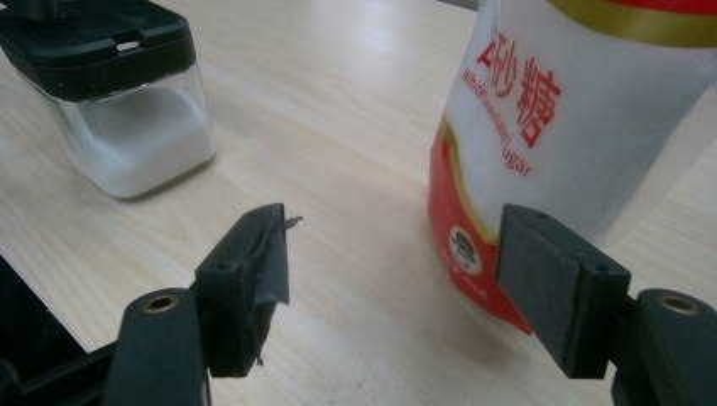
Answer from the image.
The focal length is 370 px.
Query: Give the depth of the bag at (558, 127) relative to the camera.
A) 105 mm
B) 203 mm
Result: A
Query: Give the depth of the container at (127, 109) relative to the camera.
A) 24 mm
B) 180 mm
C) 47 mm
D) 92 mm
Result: B
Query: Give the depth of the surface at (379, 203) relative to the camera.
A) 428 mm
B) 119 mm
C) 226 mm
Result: C
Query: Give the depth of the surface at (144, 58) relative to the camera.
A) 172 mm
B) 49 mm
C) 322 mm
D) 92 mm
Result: A
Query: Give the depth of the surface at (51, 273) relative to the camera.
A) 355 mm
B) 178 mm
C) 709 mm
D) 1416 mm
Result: B
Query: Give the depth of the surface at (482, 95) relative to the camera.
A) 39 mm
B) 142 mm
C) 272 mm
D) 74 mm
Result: B
